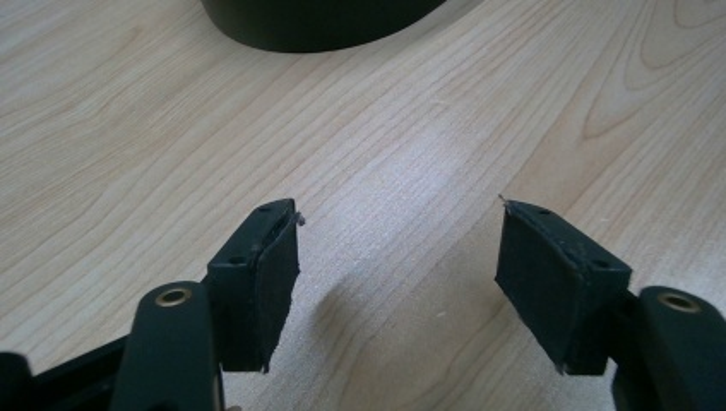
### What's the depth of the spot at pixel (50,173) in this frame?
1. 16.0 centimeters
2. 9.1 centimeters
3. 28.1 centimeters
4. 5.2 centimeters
1

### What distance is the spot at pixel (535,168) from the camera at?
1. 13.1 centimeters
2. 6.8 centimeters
1

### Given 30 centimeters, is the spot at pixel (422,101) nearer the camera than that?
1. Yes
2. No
1

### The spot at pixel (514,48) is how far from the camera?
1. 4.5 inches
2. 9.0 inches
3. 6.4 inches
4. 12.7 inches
3

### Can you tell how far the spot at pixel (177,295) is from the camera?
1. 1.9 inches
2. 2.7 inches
2

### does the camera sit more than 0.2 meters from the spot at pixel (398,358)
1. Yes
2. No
2

